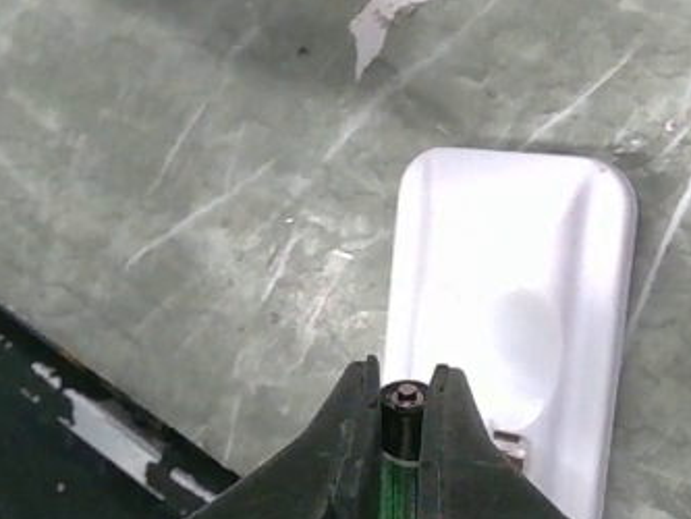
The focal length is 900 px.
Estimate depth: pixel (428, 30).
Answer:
~20.2 centimetres
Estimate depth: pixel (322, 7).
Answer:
~21.4 centimetres
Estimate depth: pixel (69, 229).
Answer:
~25.3 centimetres
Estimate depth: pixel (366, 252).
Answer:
~21.1 centimetres
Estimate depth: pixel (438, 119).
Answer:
~20.1 centimetres
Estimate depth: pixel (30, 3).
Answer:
~25.6 centimetres
